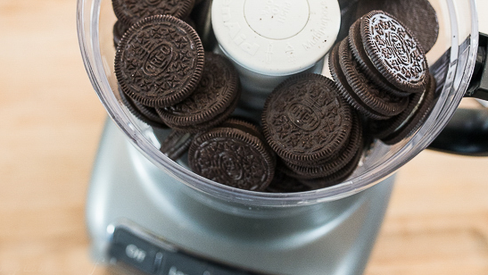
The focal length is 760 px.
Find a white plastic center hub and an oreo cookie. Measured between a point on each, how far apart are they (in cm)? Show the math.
White plastic center hub: pixel (276, 16), depth ≈ 38.8 cm
Oreo cookie: pixel (159, 61), depth ≈ 37.4 cm
Offset across the image ≈ 6.2 cm
Depth offset = 38.8 - 37.4 = 1.4 cm
Distance = √(offset across the image² + depth offset²) = √(6.2² + 1.4²) = 6.4 cm
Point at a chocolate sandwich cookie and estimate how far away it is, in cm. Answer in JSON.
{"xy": [306, 120], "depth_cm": 38.1}
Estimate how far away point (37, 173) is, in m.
0.482
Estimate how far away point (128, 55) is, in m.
0.375
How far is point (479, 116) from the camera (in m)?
0.407
